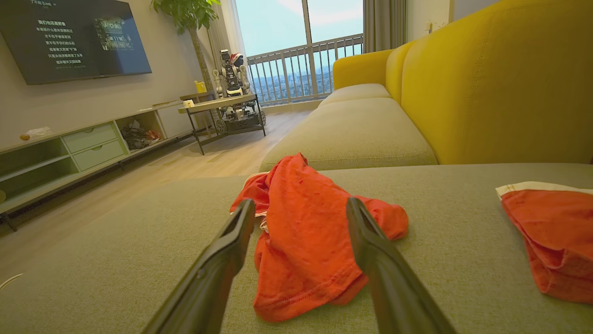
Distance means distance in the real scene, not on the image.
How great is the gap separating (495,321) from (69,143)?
2.468m

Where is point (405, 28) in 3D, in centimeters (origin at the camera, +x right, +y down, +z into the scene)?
(143.8, -209.1, 296.2)

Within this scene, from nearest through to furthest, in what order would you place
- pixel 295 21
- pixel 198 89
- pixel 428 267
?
1. pixel 428 267
2. pixel 198 89
3. pixel 295 21

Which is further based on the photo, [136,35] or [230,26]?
[230,26]

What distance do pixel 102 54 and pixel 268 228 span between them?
295.2 cm

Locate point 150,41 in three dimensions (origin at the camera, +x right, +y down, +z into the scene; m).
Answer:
(-1.761, -1.752, 2.693)

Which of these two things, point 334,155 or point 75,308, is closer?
point 75,308

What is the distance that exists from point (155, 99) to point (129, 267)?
121.51 inches

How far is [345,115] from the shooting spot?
42.66 inches

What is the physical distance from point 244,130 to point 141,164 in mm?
1149

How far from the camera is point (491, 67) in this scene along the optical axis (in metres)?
0.462

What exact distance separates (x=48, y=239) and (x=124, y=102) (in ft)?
5.719

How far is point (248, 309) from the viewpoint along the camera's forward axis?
23.3 cm

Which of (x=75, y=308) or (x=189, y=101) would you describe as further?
(x=189, y=101)

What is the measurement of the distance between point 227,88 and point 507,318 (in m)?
3.250

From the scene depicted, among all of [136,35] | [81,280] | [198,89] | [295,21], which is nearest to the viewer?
[81,280]

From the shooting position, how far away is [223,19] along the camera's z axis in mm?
3577

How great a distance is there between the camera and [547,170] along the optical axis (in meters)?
0.380

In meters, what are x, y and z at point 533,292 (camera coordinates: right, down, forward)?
(0.211, 0.094, 0.192)

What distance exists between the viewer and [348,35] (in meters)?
3.422

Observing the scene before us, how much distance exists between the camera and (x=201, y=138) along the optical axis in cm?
301.3

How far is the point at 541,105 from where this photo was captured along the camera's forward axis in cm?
45.5

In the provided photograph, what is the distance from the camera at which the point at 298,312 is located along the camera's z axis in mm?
212
